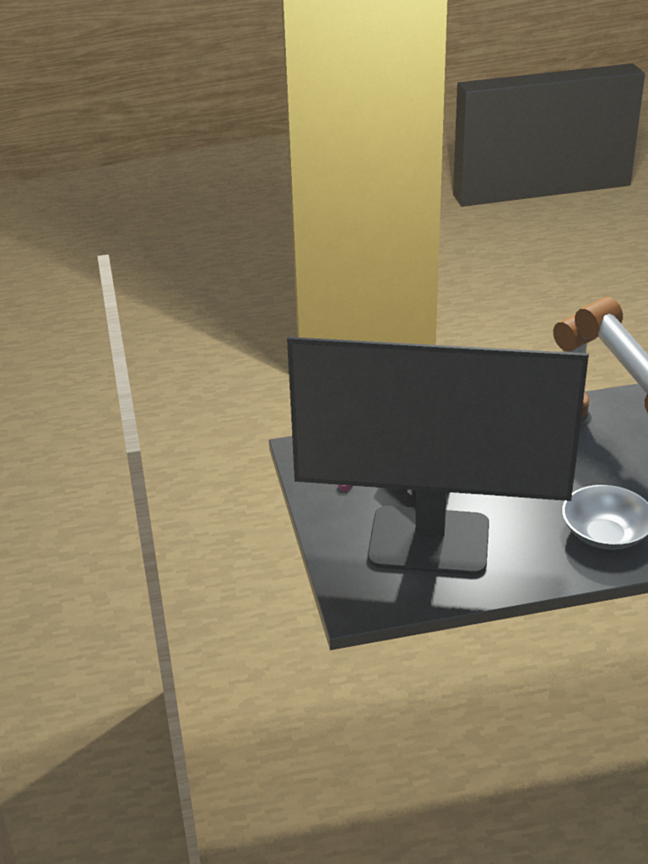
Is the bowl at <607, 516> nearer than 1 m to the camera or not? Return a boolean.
false
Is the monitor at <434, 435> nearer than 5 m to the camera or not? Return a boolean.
true
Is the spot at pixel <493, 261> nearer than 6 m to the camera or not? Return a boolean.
true
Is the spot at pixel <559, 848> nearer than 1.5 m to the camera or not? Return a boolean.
false
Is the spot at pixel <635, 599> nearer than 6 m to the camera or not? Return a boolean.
true
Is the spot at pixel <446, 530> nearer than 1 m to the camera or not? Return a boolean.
false
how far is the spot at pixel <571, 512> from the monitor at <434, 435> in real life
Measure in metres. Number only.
0.36
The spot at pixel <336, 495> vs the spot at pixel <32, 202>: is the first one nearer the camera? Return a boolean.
true
